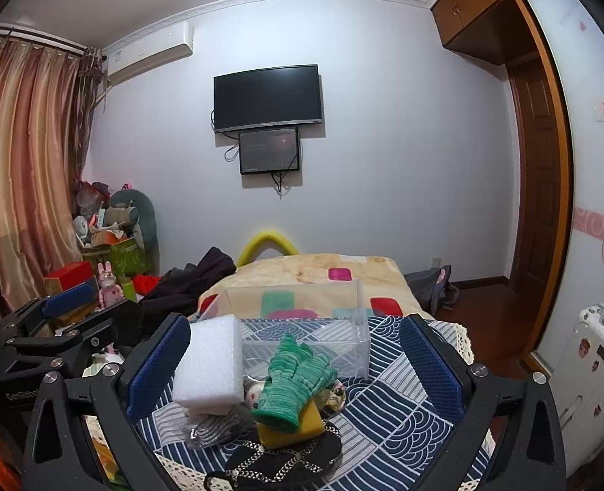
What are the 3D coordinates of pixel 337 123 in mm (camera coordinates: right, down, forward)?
(238, -815, 1525)

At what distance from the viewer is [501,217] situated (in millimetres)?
1637

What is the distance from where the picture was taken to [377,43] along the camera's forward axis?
1.334m

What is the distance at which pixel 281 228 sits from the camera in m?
1.729

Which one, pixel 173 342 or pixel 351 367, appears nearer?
pixel 173 342

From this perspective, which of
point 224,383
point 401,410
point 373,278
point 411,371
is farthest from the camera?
point 373,278

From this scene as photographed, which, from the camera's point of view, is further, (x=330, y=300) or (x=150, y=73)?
(x=150, y=73)

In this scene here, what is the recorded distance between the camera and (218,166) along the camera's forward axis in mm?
1623

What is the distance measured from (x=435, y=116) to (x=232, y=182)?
61.24 inches

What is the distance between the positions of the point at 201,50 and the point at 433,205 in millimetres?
2116

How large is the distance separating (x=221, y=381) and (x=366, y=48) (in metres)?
2.004

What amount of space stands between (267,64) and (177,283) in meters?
1.534

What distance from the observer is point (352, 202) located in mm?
1666

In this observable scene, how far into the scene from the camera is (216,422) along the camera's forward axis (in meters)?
0.225

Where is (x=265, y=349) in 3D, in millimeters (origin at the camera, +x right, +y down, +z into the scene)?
(-46, 132, 297)

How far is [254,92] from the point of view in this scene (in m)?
1.421

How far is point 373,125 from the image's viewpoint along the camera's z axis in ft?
4.984

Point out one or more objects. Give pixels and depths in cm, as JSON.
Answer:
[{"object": "yellow sponge", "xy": [296, 429], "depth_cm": 17.7}, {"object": "green knitted glove", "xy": [296, 379], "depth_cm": 22.7}, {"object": "beige blanket", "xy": [316, 271], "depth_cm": 93.9}]
